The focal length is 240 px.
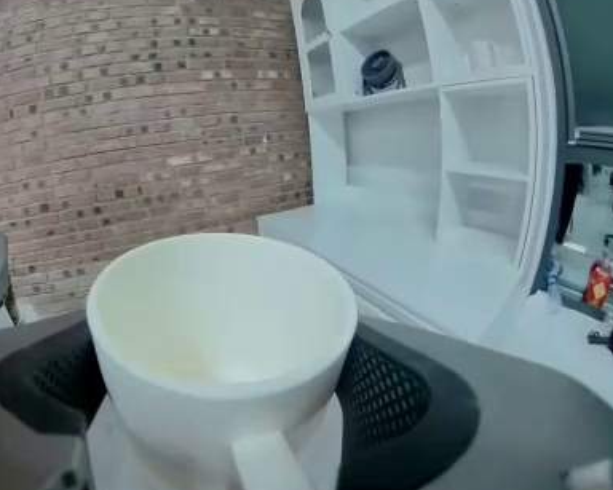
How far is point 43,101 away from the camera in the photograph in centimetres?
50.7

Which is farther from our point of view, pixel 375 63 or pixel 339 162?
pixel 339 162

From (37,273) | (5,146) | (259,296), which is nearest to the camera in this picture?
(259,296)

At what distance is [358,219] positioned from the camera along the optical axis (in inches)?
44.84

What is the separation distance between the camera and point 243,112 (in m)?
1.11

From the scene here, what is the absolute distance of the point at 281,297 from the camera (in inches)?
4.06

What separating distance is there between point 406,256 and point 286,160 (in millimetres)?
882

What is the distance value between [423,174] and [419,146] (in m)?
0.14

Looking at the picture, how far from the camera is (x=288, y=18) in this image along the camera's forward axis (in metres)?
1.06

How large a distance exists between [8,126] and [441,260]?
177.1 cm

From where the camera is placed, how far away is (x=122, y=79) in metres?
0.69

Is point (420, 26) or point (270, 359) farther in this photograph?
point (420, 26)

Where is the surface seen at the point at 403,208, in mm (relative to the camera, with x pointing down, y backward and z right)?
(-167, -1211, 478)

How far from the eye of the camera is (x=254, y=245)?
0.10m

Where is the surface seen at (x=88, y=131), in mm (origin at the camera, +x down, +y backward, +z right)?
(-483, -688, -931)

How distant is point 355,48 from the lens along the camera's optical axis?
915 mm

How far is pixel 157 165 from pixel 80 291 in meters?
0.80

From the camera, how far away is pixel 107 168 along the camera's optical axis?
798 millimetres

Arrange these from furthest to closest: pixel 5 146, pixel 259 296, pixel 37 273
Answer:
pixel 37 273, pixel 5 146, pixel 259 296

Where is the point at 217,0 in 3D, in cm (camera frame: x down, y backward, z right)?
(-125.3, -80.3, -35.8)

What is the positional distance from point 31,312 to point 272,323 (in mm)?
1581

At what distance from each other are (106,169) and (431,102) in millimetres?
1513

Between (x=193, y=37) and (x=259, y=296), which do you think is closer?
(x=259, y=296)
